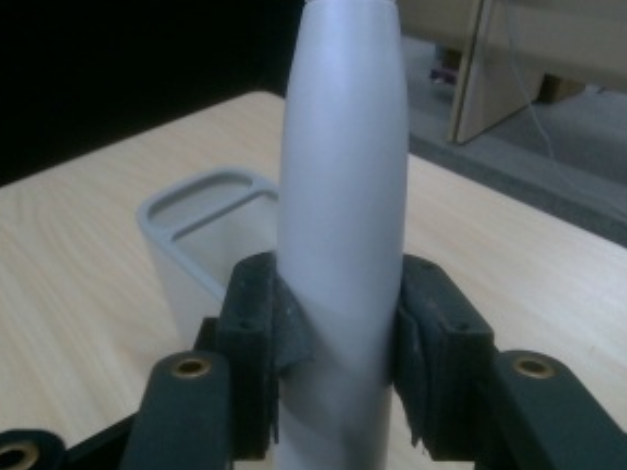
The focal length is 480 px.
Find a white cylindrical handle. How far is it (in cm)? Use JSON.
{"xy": [345, 122], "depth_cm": 8.1}
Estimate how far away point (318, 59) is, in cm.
8.2
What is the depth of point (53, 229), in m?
0.446
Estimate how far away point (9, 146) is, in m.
0.735
